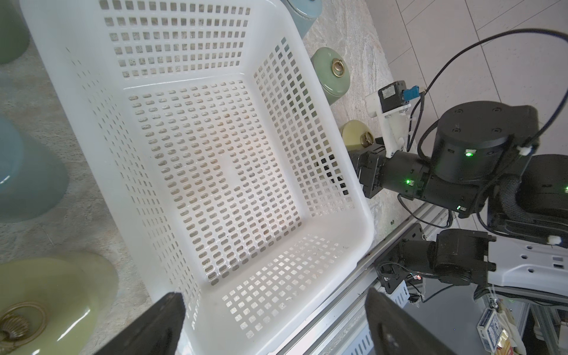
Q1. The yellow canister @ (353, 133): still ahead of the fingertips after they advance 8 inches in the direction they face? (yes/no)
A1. yes

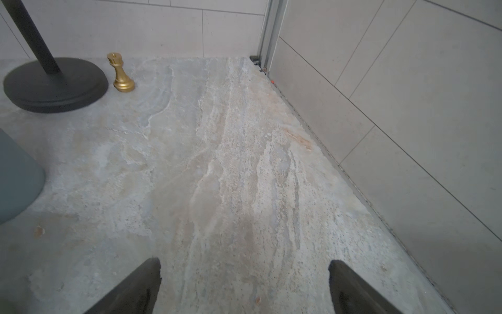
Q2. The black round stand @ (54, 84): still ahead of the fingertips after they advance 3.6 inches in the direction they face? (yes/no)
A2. yes

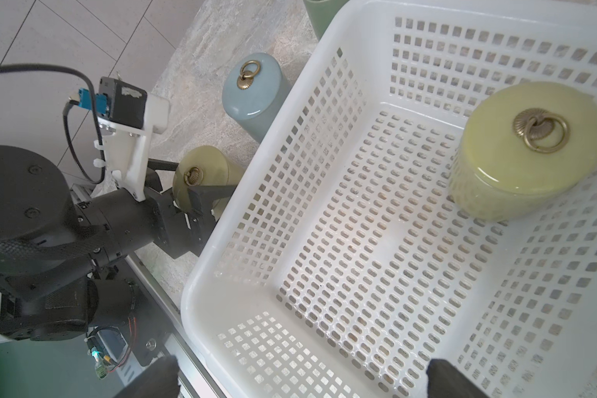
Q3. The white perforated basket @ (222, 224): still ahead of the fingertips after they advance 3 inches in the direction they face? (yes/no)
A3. yes

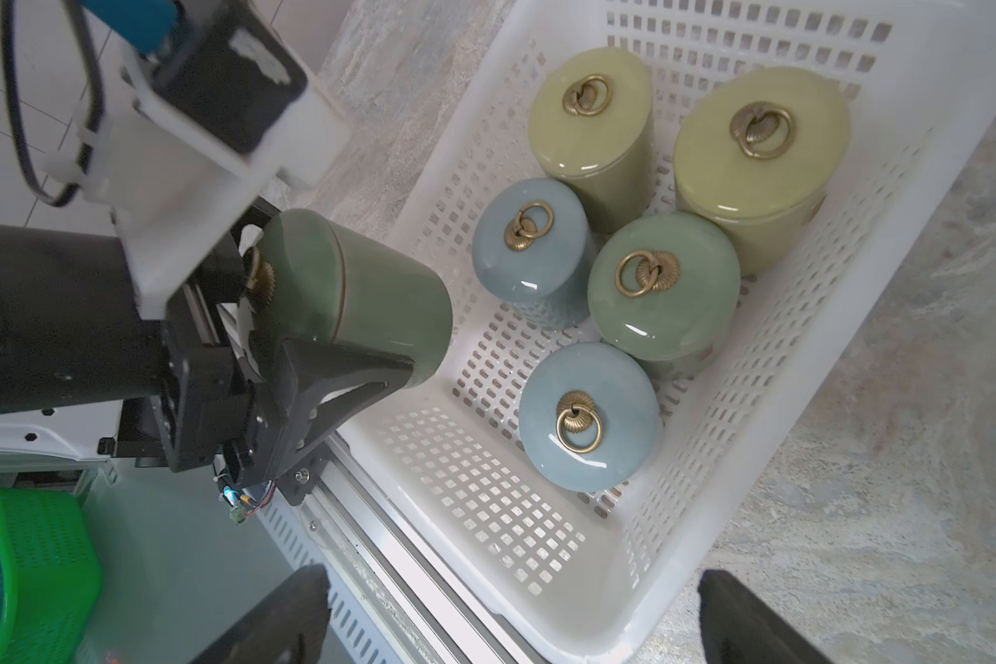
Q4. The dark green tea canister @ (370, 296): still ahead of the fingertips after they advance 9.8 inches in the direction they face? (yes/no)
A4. no

